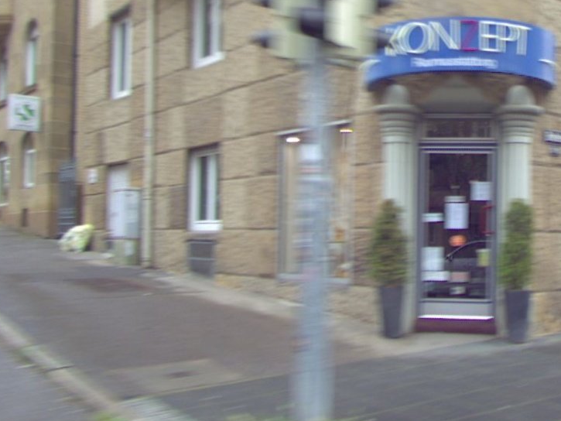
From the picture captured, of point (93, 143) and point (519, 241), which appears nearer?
point (519, 241)

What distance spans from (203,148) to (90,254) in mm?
4614

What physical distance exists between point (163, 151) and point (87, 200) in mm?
4473

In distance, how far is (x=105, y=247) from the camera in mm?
17542

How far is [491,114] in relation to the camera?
29.6ft

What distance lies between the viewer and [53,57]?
71.0ft

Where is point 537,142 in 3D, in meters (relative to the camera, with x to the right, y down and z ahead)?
(3.03, -0.79, 8.75)

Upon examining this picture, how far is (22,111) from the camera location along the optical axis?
864 inches

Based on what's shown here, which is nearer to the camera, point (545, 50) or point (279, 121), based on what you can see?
point (545, 50)

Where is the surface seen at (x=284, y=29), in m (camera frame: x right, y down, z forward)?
(0.04, -1.16, 5.21)

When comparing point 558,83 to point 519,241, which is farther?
point 558,83

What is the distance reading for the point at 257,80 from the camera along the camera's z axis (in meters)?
12.0

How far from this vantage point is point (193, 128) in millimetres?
13822

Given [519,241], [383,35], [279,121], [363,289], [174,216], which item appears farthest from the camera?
[174,216]

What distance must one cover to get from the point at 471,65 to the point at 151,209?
868 cm

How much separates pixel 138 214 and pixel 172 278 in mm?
2507

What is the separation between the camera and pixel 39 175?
22.2 m

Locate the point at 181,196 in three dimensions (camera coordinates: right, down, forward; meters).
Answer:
(-1.72, -0.25, 14.23)

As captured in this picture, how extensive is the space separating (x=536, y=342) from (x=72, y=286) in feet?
23.3

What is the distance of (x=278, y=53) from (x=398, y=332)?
4150mm

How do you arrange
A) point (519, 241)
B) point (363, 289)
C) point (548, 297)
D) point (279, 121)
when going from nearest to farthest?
point (519, 241)
point (548, 297)
point (363, 289)
point (279, 121)

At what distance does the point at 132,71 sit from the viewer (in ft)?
53.7

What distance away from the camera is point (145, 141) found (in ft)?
51.2
